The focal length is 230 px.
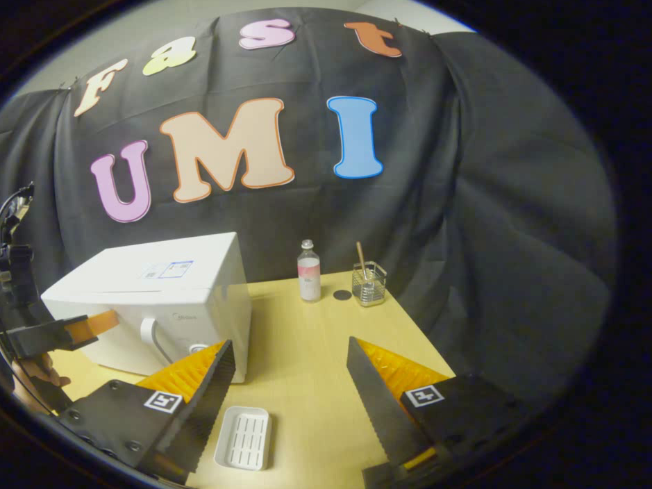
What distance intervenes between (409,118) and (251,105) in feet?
1.60

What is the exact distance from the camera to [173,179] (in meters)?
0.52

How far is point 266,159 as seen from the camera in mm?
561

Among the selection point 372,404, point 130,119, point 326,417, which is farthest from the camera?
point 130,119

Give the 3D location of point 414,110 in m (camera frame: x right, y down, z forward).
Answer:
(0.321, -0.497, 0.569)

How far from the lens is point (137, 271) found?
0.29 meters

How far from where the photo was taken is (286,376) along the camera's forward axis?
359 mm

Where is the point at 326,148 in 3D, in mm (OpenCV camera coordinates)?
(10, -310, 583)

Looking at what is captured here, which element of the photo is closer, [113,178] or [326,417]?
[326,417]

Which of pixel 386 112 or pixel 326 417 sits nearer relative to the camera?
pixel 326 417

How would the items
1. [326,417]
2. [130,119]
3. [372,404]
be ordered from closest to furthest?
[372,404]
[326,417]
[130,119]

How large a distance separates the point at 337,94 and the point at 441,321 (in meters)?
1.05

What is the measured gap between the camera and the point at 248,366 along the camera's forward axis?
0.38m

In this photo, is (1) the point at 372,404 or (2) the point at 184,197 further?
(2) the point at 184,197

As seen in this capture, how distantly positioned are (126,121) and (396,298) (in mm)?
1257

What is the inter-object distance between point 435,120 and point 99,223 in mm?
1273

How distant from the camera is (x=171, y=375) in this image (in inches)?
2.83

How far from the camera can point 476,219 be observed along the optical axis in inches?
24.96

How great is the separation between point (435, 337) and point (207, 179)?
1.15m

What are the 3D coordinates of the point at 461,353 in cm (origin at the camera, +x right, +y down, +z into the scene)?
(62.5, 51.9, 72.5)

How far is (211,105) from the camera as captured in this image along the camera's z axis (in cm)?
45.8

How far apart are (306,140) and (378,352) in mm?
607

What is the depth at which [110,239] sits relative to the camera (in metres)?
0.52
